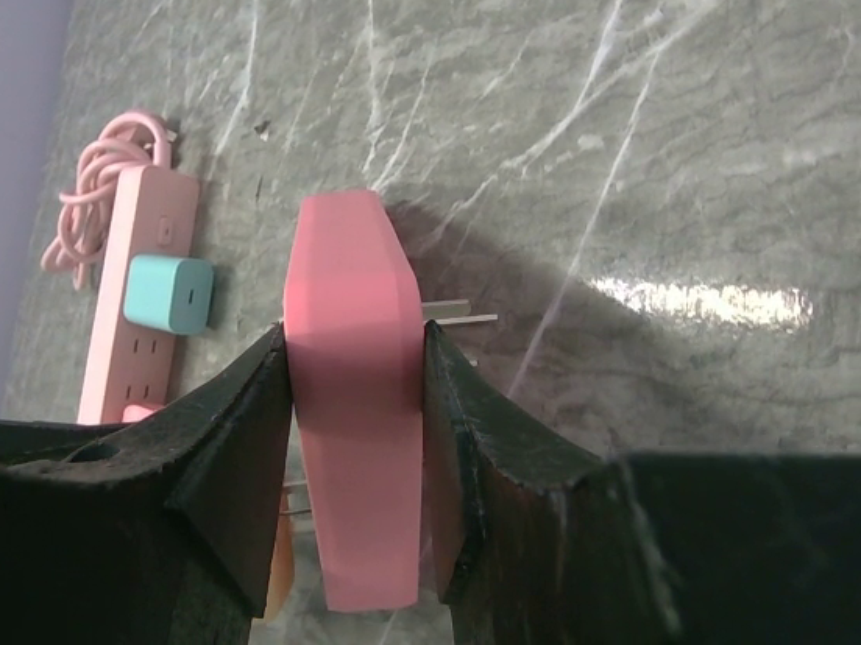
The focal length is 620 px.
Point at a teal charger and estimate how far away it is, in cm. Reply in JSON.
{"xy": [167, 298], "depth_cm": 33.5}
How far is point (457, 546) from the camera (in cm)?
7.7
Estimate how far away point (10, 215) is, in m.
0.746
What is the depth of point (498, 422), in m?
0.088
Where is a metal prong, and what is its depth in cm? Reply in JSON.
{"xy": [448, 309], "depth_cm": 22.4}
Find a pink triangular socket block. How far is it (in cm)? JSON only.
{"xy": [351, 293], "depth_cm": 14.0}
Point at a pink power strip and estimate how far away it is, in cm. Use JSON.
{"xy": [128, 363], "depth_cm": 36.2}
